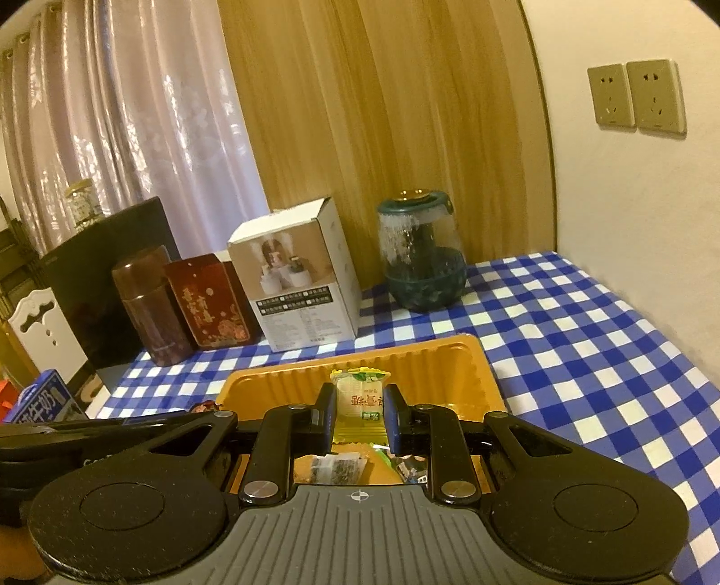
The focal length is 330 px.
What's the depth to pixel (105, 106)?
(A) 1865 mm (B) 1018 mm

B

Which of pixel (240, 305) or pixel (100, 321) is the shorter distance from the camera?
(A) pixel (100, 321) (B) pixel (240, 305)

B

Estimate how far from the lens pixel (484, 130) is.
(A) 249 mm (B) 478 mm (C) 130 mm (D) 918 mm

B

